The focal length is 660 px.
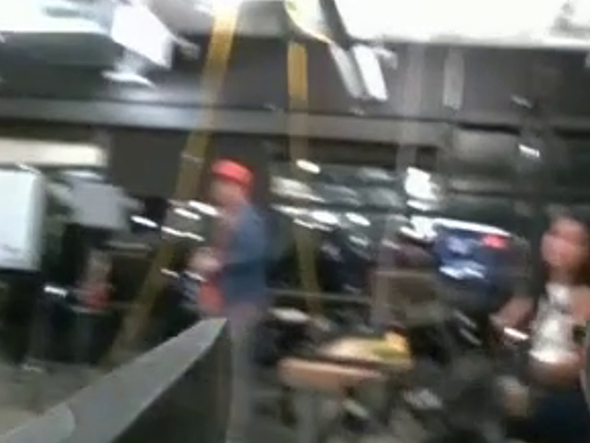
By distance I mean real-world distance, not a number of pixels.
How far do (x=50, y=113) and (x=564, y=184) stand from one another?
155.54 inches

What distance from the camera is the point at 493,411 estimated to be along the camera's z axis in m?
0.616

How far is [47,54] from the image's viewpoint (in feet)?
17.373

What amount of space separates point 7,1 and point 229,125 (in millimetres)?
1689

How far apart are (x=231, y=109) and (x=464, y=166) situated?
179.1cm

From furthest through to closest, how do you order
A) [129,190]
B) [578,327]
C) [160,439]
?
[129,190] → [578,327] → [160,439]

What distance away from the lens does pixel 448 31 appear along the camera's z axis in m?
4.407

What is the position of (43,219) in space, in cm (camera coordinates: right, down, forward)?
(-187.0, -1.2, 511.0)

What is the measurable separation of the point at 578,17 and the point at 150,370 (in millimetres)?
4583

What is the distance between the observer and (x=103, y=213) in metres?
5.081

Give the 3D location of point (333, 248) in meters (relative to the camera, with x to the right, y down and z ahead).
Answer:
(0.294, 0.198, 4.887)

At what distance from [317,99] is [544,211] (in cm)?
185.5

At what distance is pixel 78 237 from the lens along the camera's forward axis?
507.4 cm

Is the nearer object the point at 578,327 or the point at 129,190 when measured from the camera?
the point at 578,327

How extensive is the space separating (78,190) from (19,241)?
57.7cm

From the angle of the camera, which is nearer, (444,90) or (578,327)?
(578,327)

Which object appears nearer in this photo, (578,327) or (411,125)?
(578,327)

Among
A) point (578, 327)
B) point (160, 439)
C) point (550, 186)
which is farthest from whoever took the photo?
point (550, 186)

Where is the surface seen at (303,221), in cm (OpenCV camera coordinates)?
(6.9, 0.2, 493.5)

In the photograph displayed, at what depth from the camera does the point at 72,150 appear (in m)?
5.275

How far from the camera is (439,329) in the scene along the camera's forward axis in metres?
0.645

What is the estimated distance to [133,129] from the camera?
5.197m

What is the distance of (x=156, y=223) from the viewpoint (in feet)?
16.491
